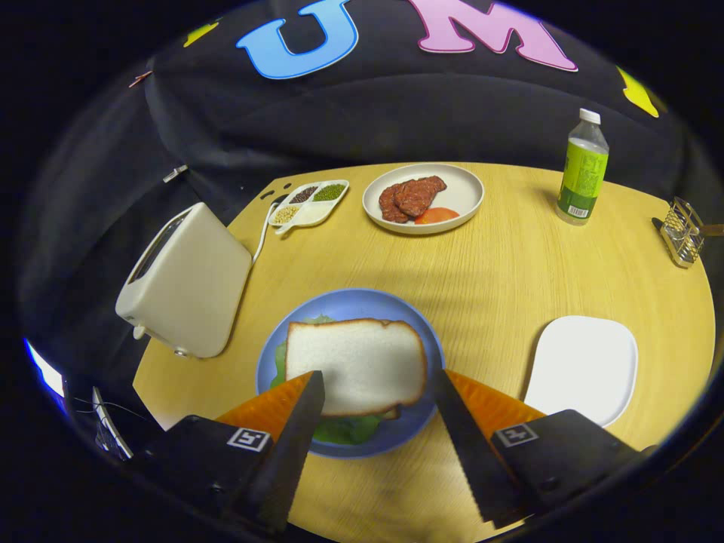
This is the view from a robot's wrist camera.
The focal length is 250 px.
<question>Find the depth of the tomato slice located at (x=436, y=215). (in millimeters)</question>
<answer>~355 millimeters</answer>
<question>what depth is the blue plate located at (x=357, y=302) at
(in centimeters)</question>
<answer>~27.6 centimeters</answer>
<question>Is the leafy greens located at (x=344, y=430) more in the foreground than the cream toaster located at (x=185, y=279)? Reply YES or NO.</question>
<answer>YES</answer>
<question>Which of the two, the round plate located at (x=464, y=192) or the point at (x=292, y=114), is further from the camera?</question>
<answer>the point at (x=292, y=114)</answer>
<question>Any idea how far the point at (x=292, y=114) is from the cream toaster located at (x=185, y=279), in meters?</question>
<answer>~0.554 meters</answer>
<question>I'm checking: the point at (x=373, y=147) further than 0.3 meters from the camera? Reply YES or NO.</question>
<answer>YES</answer>
